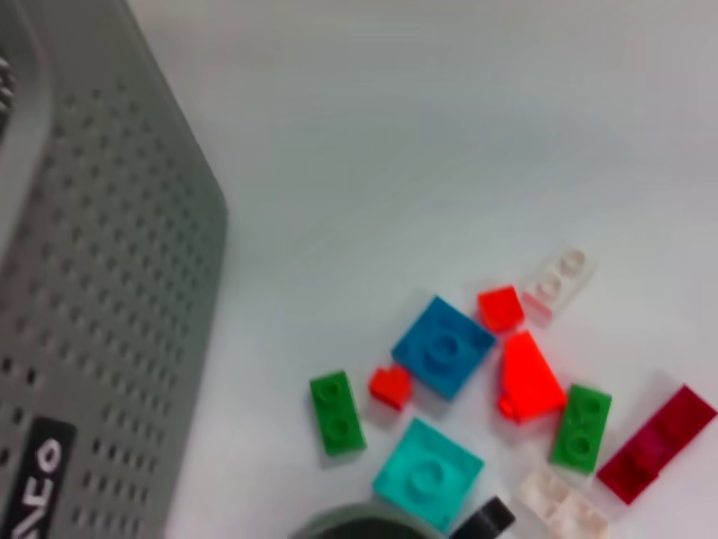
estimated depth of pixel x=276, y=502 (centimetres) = 27.0
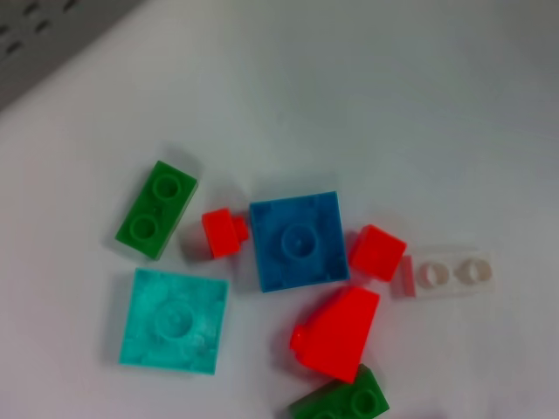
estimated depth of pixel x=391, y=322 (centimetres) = 19.7
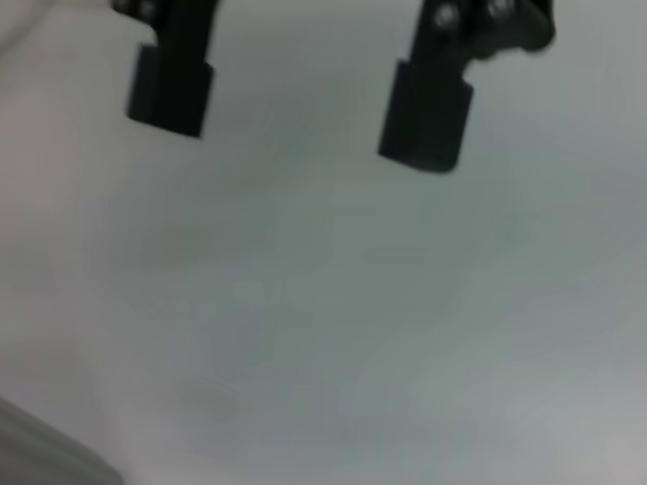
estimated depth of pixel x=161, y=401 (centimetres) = 26.1
